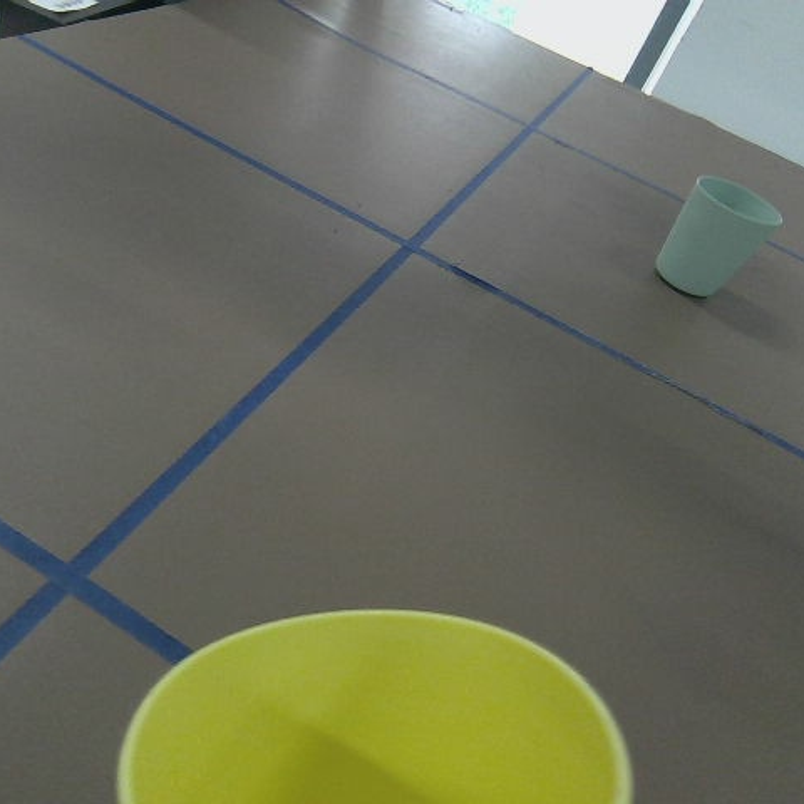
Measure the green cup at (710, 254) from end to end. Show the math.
Actual size ≈ 10.1 cm
Edge pixels: (689, 294), (746, 188)
Size in the image = √((746 - 689)² + (294 - 188)²) = 120 px
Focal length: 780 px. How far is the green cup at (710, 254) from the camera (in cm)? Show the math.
Distance = focal length · actual size / size in the image = 780 · 10.1 / 120 = 65.7 cm
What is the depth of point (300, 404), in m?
0.436
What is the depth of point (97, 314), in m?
0.443
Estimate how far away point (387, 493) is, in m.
0.405
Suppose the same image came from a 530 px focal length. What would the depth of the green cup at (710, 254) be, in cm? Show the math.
Distance = focal length · actual size / size in the image = 530 · 10.1 / 120 = 44.6 cm
